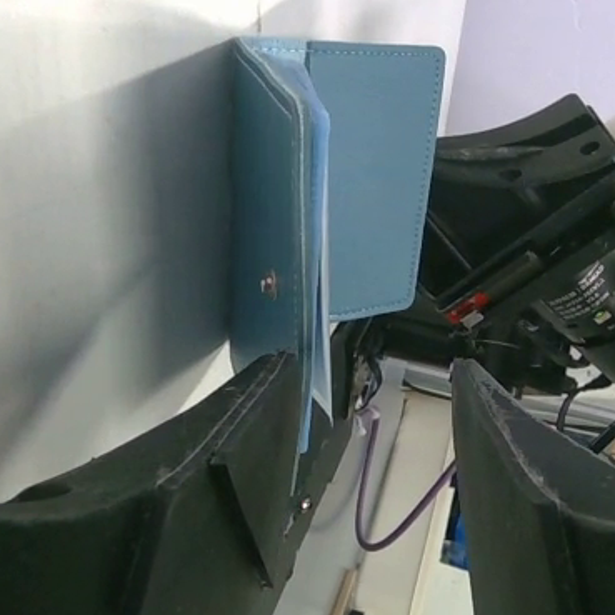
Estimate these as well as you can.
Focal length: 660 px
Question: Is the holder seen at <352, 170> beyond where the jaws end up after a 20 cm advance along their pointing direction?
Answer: no

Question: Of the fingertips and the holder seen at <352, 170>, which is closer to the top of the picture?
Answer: the holder seen at <352, 170>

